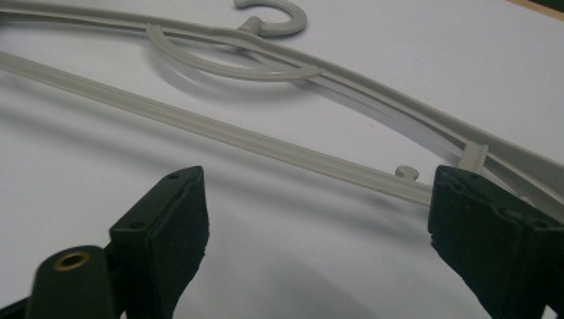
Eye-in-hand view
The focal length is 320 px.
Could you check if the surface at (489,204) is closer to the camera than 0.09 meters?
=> yep
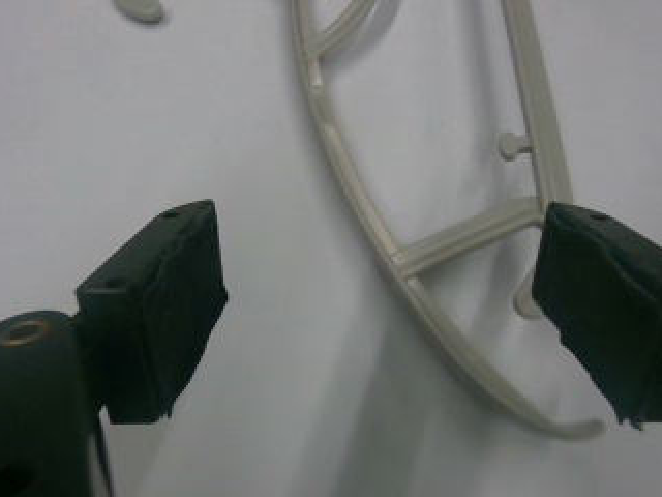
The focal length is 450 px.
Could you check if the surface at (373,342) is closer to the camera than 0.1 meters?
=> nope
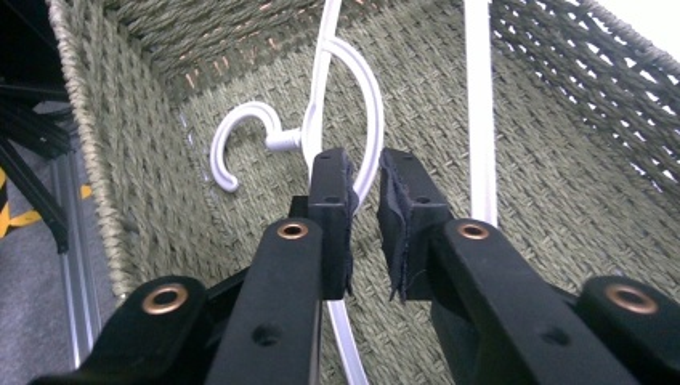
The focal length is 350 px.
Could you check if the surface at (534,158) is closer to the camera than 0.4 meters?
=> yep
